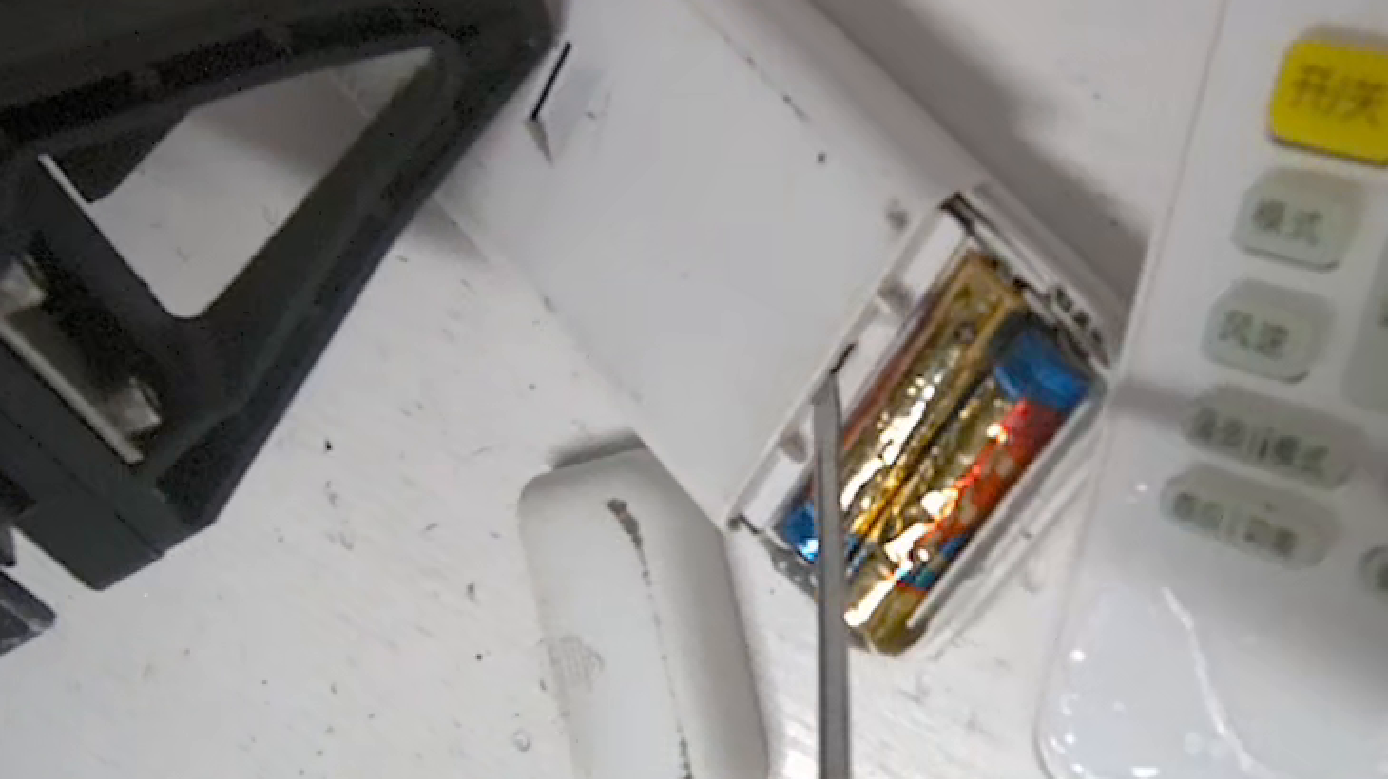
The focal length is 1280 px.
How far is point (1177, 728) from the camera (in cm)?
13.6
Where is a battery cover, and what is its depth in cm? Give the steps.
Position in the image: (647, 633)
Edge pixels: (547, 665), (742, 618)
Apparent size = √((742 − 547)² + (665 − 618)²) = 201 px
Real size ≈ 3.1 cm
Distance from the camera = focal length × real size / apparent size = 1280 × 3.1 / 201 = 19.7 cm
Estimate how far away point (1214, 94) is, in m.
0.126
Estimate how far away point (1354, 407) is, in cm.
12.3
